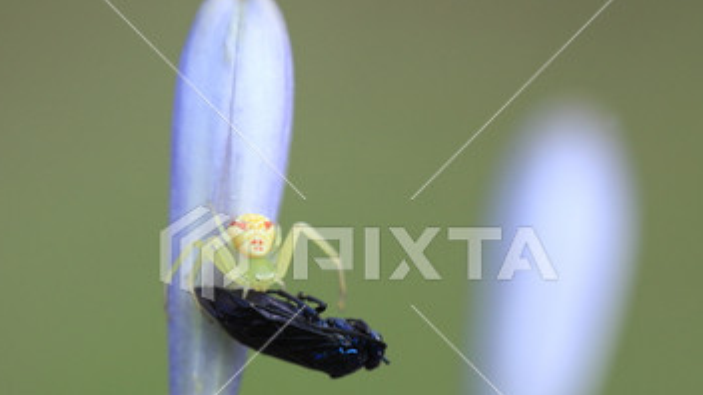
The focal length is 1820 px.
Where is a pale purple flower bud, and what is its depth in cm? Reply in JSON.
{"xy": [222, 182], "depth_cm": 11.2}
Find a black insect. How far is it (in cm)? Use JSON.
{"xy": [294, 330], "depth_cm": 11.3}
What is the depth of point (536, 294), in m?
0.124
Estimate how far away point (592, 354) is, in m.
0.120
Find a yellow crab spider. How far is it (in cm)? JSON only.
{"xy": [260, 252], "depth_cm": 11.4}
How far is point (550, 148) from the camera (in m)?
0.122
